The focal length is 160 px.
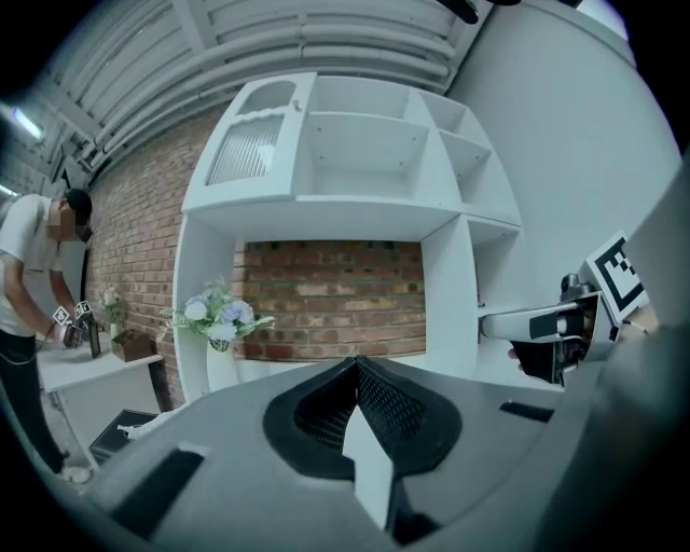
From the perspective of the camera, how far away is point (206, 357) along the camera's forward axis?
30.2 cm

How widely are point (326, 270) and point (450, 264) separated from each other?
40.9 cm

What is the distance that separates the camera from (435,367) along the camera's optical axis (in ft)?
1.472

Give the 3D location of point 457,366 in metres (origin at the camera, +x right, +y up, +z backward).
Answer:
(0.283, -0.236, -0.348)

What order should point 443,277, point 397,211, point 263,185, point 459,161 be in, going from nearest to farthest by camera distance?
point 263,185
point 397,211
point 443,277
point 459,161

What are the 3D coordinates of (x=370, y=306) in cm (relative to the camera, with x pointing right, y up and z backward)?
(7.8, -11.5, -59.2)

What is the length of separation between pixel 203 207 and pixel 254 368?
0.501 m

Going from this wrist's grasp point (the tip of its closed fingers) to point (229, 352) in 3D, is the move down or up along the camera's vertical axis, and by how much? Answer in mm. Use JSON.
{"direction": "down", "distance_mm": 128}

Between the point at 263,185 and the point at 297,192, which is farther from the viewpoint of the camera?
the point at 297,192

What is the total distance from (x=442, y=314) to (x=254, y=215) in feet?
1.877

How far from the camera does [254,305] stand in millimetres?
562

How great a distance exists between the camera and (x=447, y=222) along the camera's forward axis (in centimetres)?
39.9

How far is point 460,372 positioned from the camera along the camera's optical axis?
33.2 centimetres

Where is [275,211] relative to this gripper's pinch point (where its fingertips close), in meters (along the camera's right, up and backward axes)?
(-0.179, 0.202, -0.236)

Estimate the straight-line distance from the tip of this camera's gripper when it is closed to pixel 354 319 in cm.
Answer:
48.5

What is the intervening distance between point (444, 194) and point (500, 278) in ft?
1.217

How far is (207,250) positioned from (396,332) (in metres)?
0.680

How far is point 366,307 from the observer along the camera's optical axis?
1.938 ft

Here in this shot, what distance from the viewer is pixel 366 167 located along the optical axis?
1.896 feet

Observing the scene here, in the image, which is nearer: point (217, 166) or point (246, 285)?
point (217, 166)

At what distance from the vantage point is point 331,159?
53.0 centimetres

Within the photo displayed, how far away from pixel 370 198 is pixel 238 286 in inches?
22.48

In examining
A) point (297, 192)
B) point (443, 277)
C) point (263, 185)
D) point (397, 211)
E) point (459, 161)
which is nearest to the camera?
point (263, 185)

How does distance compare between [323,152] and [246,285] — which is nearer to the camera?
[323,152]

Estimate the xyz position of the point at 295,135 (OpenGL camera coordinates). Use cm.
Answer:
(-12.8, 33.9, -31.0)

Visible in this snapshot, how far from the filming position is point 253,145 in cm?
31.4

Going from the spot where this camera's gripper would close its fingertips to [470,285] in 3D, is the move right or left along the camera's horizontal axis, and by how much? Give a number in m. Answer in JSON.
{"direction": "right", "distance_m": 0.274}
